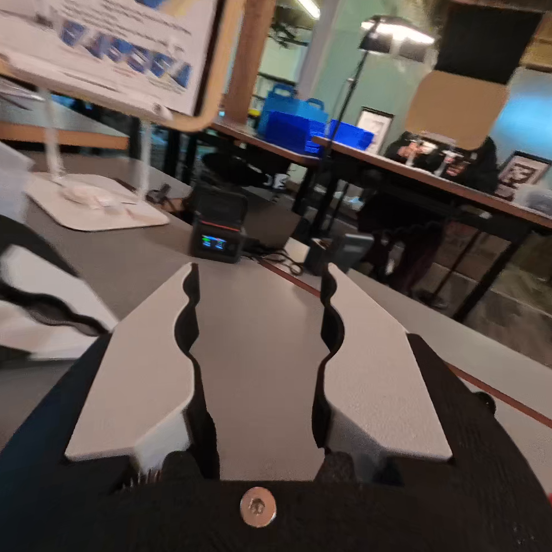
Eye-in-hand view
point column 514, row 252 distance to camera:
65.2 inches
point column 203, row 5 to point column 514, row 252 straight line:
71.0 inches
point column 524, row 15/point column 547, row 360 closer to camera:
Point column 524, row 15
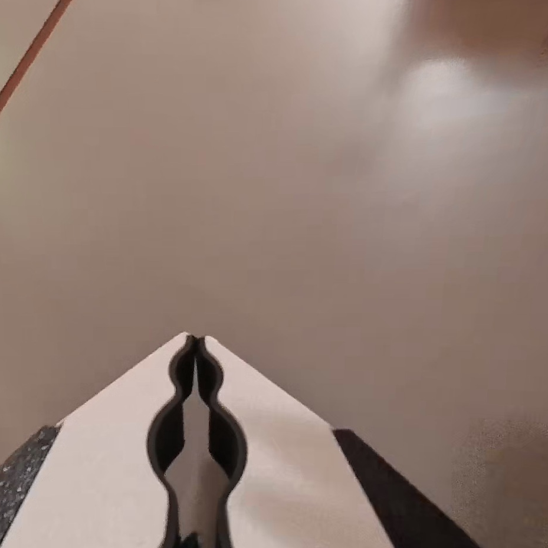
point column 59, row 376 distance to camera:
7.7 inches
point column 236, row 415 to point column 204, row 155 straight line:
6.5 inches
point column 232, row 52/point column 236, row 415 closer to camera:
Point column 236, row 415
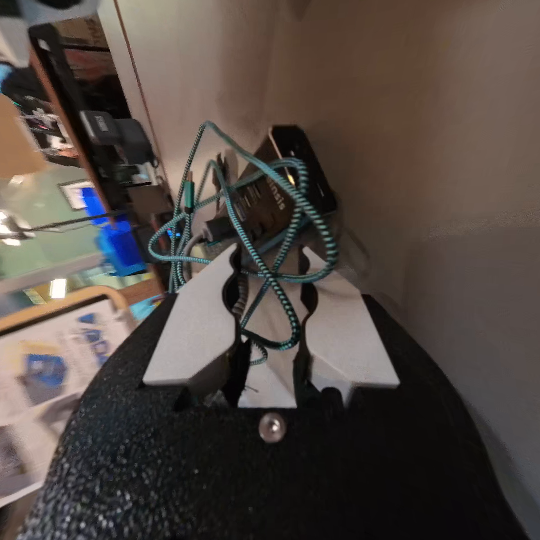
point column 2, row 177 distance to camera:
44.3 inches
point column 53, row 255 to point column 139, row 318 straight line:
70.0 inches
point column 139, row 318/point column 365, row 146 closer to camera:
Point column 365, row 146
